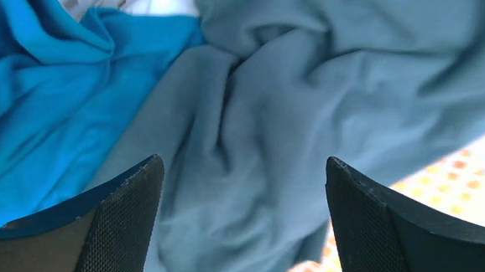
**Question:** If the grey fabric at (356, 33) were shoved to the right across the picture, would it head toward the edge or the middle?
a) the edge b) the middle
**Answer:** a) the edge

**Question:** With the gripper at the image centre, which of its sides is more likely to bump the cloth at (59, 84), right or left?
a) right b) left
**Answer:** b) left

